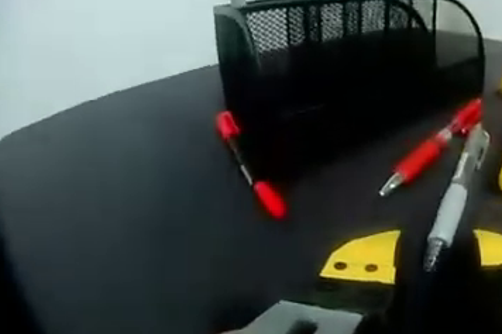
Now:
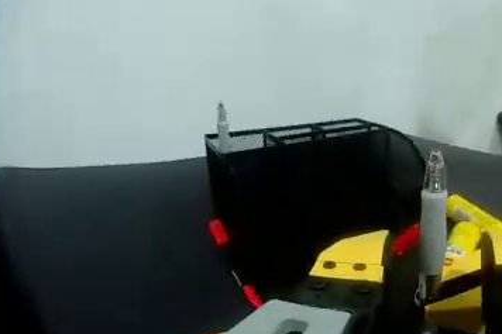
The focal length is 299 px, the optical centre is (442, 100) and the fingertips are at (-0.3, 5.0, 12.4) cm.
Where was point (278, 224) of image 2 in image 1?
[302, 104]
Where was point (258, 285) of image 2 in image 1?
[273, 180]
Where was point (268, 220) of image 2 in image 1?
[289, 98]
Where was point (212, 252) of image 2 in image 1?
[218, 150]
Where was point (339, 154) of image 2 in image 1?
[374, 24]
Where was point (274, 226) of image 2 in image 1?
[296, 106]
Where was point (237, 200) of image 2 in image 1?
[252, 74]
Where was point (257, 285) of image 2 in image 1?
[272, 180]
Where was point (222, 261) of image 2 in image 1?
[232, 158]
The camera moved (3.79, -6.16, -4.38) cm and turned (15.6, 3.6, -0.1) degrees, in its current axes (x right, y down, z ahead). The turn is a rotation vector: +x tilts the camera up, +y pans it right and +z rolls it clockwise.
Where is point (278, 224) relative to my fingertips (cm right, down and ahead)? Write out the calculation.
In image 1: (302, 104)
Lens distortion: too large to triangulate
Estimated depth ~ 23.9 cm
Right of the camera ~ -15.8 cm
Down from the camera ~ 12.0 cm
From the fingertips = (right, down, depth) - fingertips = (-15.8, 12.0, 23.9) - (-0.3, 5.0, 12.4) = (-15.5, 7.0, 11.5) cm
Between the fingers? no
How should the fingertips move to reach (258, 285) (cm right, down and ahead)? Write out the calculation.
In image 1: (273, 180)
Lens distortion: too large to triangulate
Estimated depth ~ 17.0 cm
Right of the camera ~ -14.6 cm
Down from the camera ~ 14.7 cm
From the fingertips = (right, down, depth) - fingertips = (-14.6, 14.7, 17.0) - (-0.3, 5.0, 12.4) = (-14.3, 9.7, 4.6) cm
Between the fingers? no
